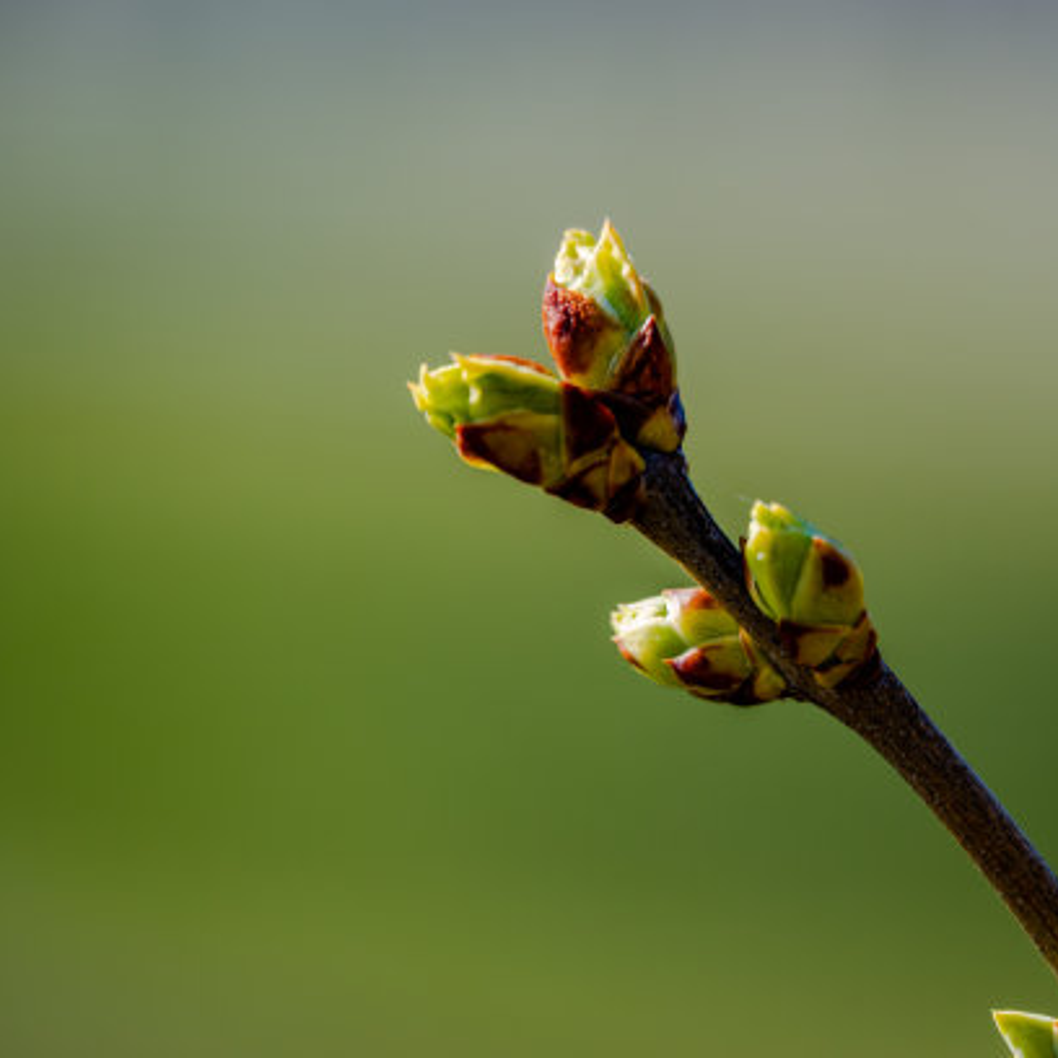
<question>Grasp planning: width of the green leaf bud at pixel x=613, y=335, in centimetres?</question>
<answer>0.5 cm.</answer>
<question>What does the green leaf bud at pixel x=613, y=335 measure lengthwise, in centimetres?</question>
<answer>1.1 cm.</answer>
<question>From the camera, how far is the green leaf bud at pixel x=613, y=335?
Options: 13.6 cm | 6.1 cm | 9.1 cm | 20.2 cm</question>
<answer>9.1 cm</answer>
